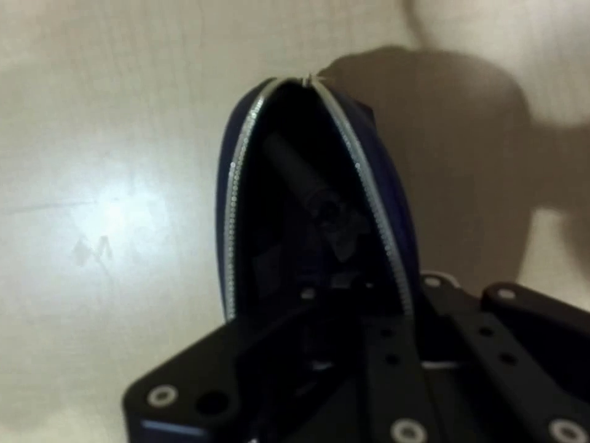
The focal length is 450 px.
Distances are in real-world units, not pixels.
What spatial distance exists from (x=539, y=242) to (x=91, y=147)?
0.824ft

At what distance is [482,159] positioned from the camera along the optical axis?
0.23 m

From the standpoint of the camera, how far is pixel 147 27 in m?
0.24

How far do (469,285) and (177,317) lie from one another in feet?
0.56

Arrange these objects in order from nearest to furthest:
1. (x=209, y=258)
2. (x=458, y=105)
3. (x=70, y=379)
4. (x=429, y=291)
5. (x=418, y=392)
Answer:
(x=418, y=392) → (x=429, y=291) → (x=458, y=105) → (x=209, y=258) → (x=70, y=379)

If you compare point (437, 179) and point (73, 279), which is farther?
point (73, 279)

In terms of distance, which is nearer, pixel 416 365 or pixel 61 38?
pixel 416 365

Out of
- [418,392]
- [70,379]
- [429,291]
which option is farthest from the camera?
[70,379]

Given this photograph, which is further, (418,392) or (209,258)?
(209,258)

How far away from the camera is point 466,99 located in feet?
0.76

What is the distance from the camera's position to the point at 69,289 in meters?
0.27

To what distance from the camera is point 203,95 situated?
0.24 meters

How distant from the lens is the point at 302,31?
0.23 meters

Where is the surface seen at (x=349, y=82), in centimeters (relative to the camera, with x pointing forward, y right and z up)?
(23.4, 2.8, 7.2)

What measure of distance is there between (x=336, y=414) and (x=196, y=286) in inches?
7.53

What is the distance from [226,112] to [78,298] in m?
0.14

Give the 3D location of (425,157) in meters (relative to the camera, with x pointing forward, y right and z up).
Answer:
(0.238, 0.069, 0.034)

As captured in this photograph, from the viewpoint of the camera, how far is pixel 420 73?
23.0cm

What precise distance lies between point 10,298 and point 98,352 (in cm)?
6.2

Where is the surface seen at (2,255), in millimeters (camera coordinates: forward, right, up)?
(271, -174, -20)

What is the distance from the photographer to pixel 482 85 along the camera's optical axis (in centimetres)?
22.9

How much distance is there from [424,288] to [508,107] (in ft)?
0.48

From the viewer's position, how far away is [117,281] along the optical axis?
267mm
